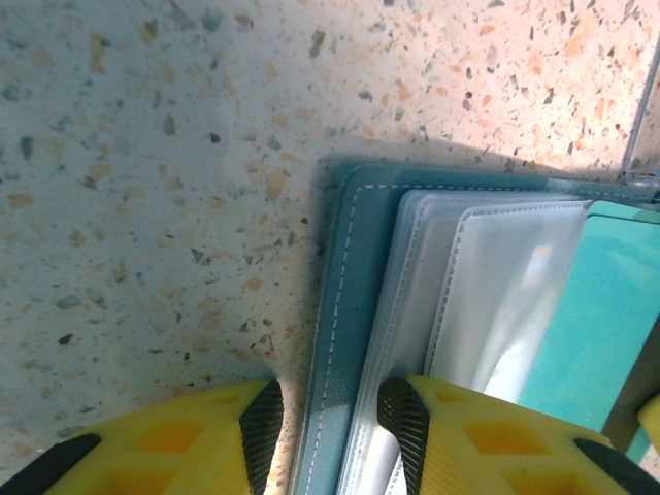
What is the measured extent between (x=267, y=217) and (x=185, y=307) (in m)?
0.023

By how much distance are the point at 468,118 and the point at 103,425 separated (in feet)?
0.295

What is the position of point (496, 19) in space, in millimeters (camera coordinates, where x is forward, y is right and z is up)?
(79, 33, 45)

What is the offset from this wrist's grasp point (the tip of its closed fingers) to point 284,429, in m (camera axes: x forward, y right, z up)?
(0.003, -0.012, -0.010)

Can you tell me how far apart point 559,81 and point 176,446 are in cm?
10.9

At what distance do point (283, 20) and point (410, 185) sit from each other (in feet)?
0.123

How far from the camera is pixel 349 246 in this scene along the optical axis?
7.9cm

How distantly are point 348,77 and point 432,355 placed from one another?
0.061m

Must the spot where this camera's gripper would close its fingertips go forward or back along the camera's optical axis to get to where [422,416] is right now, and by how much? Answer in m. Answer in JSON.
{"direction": "back", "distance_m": 0.022}

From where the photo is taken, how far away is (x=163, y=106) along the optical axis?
0.061 metres

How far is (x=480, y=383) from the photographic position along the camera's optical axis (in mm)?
105

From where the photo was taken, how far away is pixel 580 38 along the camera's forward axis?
0.294ft

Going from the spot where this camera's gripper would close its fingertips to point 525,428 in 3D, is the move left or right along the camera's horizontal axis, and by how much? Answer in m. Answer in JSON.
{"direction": "right", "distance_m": 0.031}

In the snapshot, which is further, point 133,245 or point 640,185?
point 640,185

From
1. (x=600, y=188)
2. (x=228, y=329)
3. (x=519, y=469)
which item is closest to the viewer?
(x=519, y=469)

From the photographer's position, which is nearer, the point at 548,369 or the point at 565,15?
the point at 565,15

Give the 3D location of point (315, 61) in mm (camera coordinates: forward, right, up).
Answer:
(67, -3, 31)

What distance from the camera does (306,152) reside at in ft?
0.239

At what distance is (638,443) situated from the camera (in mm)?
156

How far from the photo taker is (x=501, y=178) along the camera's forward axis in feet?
0.304

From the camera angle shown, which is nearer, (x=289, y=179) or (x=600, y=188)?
(x=289, y=179)

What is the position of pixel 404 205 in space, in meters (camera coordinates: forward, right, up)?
(0.076, 0.014, 0.008)

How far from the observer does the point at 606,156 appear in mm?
109

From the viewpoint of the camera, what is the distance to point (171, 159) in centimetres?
6.4

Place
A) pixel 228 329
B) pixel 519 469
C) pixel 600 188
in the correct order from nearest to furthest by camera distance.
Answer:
pixel 519 469 < pixel 228 329 < pixel 600 188

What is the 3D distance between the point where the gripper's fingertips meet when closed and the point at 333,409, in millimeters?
4

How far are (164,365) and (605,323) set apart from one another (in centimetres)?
12.7
